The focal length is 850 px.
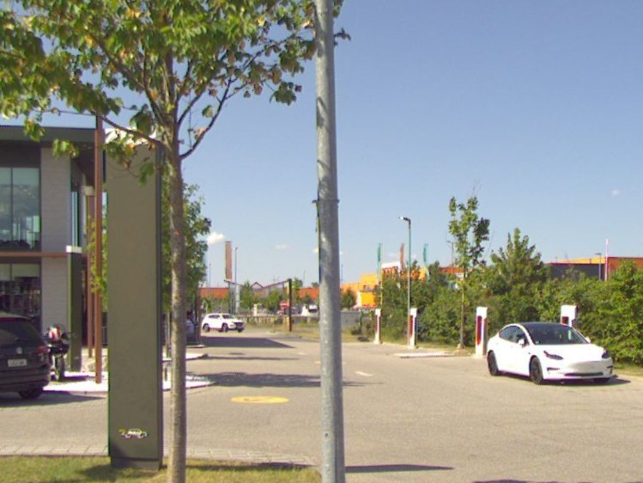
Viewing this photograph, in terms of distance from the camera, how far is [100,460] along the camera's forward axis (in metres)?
8.16

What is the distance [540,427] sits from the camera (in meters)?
11.8

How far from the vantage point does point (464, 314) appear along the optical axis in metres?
40.2

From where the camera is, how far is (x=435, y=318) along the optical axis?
44.2m

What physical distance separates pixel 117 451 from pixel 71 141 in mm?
3063

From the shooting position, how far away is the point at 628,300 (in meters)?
24.9

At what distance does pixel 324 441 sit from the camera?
10.1 metres

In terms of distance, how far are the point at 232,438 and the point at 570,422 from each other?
5.30m

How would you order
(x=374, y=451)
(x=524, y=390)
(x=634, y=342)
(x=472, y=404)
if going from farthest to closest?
(x=634, y=342) → (x=524, y=390) → (x=472, y=404) → (x=374, y=451)

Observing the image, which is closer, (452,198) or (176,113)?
(176,113)

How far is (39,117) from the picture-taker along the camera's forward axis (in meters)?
5.63

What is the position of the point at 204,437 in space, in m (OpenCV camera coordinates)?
(-1.44, 2.32, 10.31)

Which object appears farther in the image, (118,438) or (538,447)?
(538,447)

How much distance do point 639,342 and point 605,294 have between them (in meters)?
1.99

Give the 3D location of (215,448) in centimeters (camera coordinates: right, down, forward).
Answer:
(-120, 226, 952)

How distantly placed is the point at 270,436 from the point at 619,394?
9915mm

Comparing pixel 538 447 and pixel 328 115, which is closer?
pixel 328 115

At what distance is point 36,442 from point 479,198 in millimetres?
26815

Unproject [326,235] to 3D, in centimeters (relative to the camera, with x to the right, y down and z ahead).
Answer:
(3, -2, 478)

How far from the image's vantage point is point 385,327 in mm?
55442

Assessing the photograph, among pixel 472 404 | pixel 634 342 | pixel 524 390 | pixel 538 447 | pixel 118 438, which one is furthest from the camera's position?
pixel 634 342

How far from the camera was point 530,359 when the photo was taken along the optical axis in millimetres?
21031

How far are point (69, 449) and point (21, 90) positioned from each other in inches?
225
